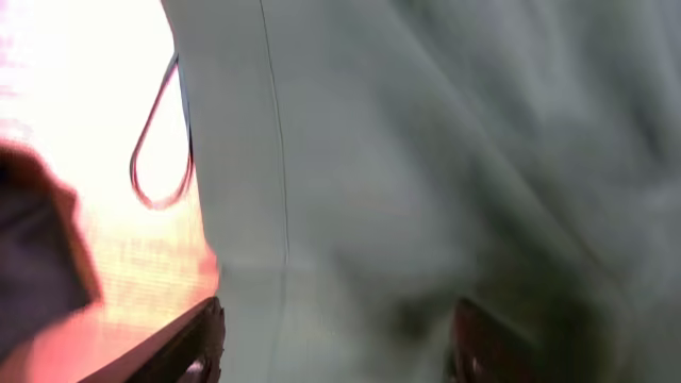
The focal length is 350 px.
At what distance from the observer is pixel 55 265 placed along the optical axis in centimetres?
16.9

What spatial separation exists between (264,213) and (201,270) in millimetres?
48

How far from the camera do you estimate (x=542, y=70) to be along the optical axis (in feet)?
0.638

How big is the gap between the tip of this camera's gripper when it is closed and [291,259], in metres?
0.107

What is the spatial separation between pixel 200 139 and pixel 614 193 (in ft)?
0.805

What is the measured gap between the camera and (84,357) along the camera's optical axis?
0.639 feet

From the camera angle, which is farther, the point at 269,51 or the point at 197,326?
the point at 269,51

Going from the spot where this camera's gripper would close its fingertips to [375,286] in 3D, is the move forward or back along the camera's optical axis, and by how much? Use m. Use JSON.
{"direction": "forward", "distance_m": 0.110}

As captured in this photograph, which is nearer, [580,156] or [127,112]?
[127,112]

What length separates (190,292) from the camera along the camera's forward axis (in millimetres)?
195

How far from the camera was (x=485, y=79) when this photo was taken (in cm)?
19.3

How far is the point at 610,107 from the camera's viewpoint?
0.201 m

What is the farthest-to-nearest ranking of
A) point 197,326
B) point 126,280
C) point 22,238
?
point 126,280
point 22,238
point 197,326

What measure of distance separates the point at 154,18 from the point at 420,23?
0.445 feet

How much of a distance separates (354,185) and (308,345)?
101mm

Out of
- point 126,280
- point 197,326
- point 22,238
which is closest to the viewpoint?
point 197,326

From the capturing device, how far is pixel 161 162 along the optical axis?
18.1 centimetres

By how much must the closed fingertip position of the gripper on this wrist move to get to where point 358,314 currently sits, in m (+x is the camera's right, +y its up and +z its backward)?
(0.011, -0.040, -0.112)

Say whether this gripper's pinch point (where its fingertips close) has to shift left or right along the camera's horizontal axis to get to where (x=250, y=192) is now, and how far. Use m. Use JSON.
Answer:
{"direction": "left", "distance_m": 0.049}

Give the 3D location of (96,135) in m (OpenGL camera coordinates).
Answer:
(-0.125, 0.029, -0.175)

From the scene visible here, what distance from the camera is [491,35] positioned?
0.189 metres

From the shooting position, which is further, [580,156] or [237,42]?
[580,156]

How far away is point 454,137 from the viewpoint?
19.6cm

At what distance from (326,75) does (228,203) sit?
0.287 ft

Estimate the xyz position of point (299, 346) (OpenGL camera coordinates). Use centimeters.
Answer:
(-2.5, -9.3, -20.8)

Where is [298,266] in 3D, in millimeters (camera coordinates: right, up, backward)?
(-25, -43, -200)

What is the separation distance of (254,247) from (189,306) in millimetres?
51
